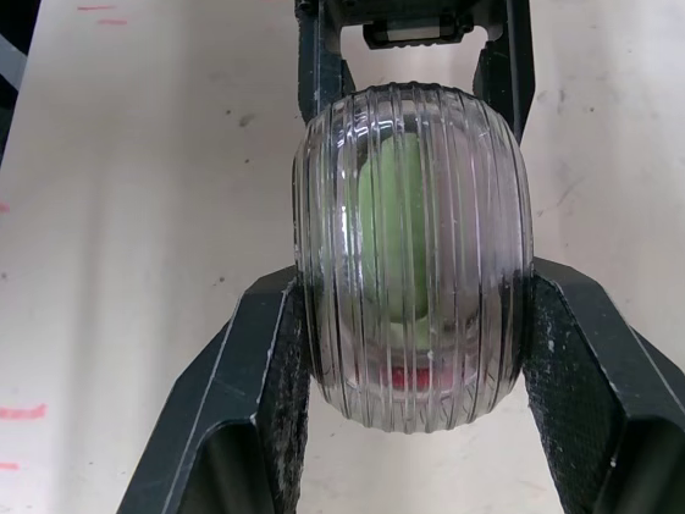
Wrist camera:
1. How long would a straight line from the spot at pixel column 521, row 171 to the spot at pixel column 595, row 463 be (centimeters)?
5.2
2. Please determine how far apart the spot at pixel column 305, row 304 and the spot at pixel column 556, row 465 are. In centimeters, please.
5.1
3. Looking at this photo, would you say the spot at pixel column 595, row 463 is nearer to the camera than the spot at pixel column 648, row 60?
Yes
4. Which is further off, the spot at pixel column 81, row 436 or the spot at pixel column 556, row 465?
spot at pixel column 81, row 436
